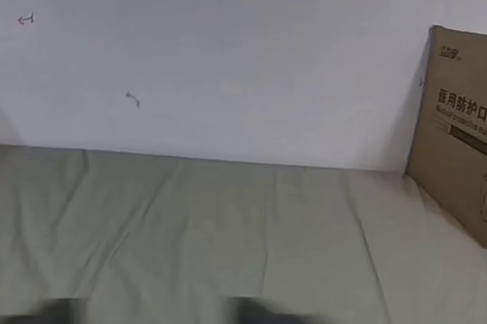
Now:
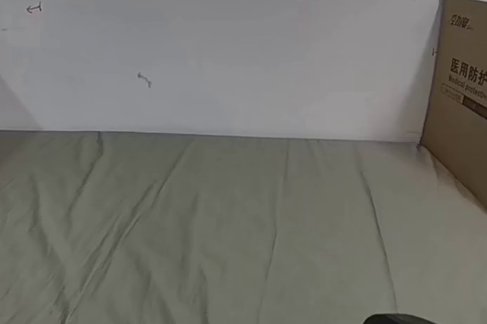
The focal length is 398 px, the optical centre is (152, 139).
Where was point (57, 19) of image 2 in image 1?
[49, 32]
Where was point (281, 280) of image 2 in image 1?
[275, 303]
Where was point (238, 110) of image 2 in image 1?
[226, 134]
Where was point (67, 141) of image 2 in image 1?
[51, 157]
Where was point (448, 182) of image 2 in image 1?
[434, 210]
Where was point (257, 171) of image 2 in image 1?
[245, 194]
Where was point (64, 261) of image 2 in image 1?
[48, 277]
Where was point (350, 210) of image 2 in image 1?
[340, 235]
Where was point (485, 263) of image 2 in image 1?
[475, 288]
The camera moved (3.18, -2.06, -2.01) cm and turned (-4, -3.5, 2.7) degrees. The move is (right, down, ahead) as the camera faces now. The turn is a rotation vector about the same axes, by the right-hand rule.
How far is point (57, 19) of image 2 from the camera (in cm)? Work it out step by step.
In image 1: (49, 32)
Lens distortion: too large to triangulate
Depth ≈ 113.9 cm
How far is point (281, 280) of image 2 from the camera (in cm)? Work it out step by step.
In image 1: (275, 303)
Lens distortion: too large to triangulate
Depth ≈ 60.8 cm
